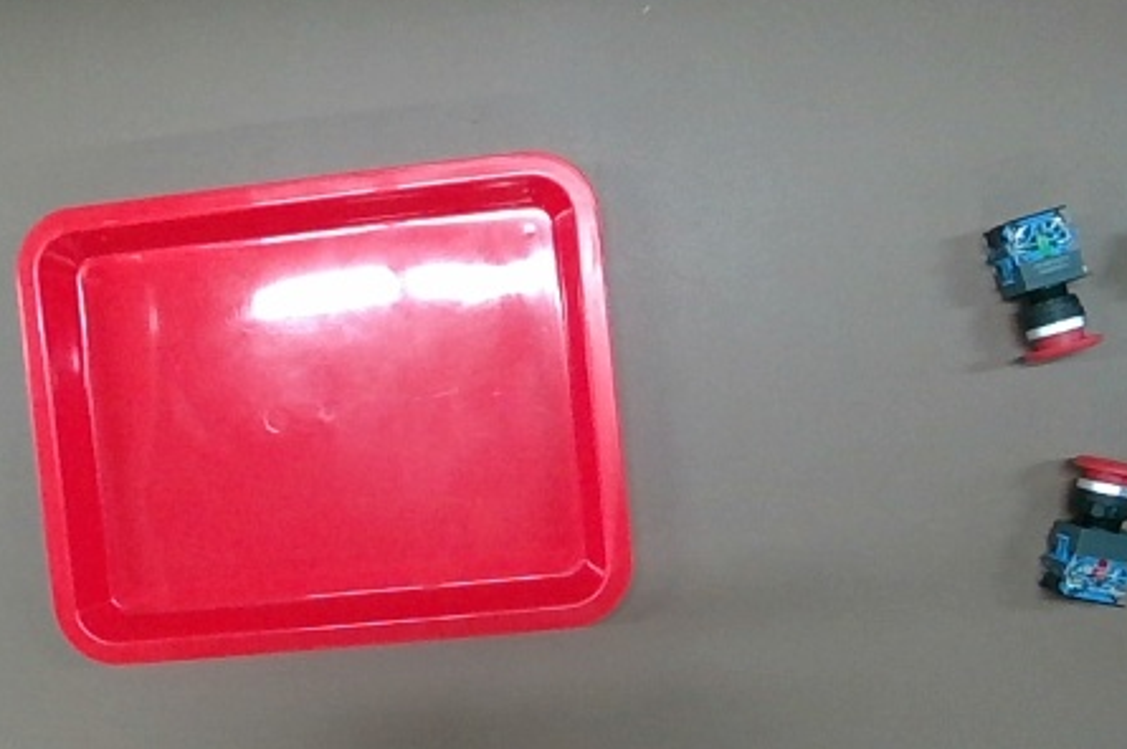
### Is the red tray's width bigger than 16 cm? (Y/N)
Y

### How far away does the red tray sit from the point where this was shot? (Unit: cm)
57.8 cm

